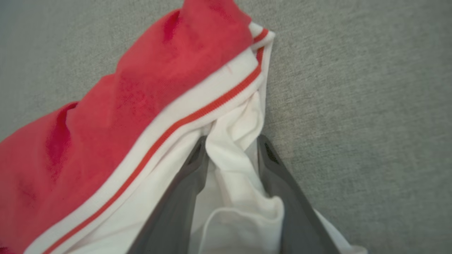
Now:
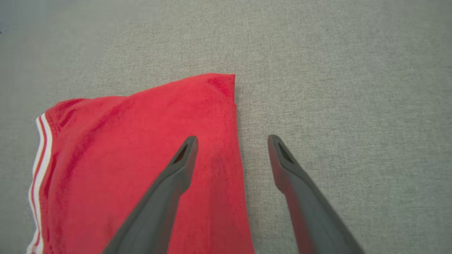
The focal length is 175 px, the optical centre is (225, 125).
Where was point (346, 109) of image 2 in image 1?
[401, 68]
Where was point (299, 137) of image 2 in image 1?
[322, 137]
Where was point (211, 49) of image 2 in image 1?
[151, 15]
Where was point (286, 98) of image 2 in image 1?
[286, 70]
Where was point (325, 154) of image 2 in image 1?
[374, 162]
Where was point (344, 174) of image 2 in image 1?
[412, 193]
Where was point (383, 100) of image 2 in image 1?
out of view
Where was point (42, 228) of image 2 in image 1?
out of view
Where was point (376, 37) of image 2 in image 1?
out of view
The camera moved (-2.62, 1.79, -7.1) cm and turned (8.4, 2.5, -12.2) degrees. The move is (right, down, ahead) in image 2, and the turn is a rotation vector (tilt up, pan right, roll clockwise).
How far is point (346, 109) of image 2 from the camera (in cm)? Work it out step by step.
In image 1: (401, 68)
Lens distortion: too large to triangulate
Depth ~ 15.5 cm
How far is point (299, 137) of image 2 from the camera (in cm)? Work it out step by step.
In image 1: (322, 137)
Lens distortion: small
With the camera's turn undone = (322, 137) rotated by (-8.4, -2.5, 12.2) degrees = (308, 182)
Disparity in y = 182 - 137 = 45 px
Pixels from centre = 182 - 125 = 57 px
Depth = (focal length * move down - pixels from centre * move ahead) / disparity = (175 * 1.79 - 57 * (-7.1)) / 45 = (313.25 - (-404.7)) / 45 = 717.95 / 45 = 16.0 cm
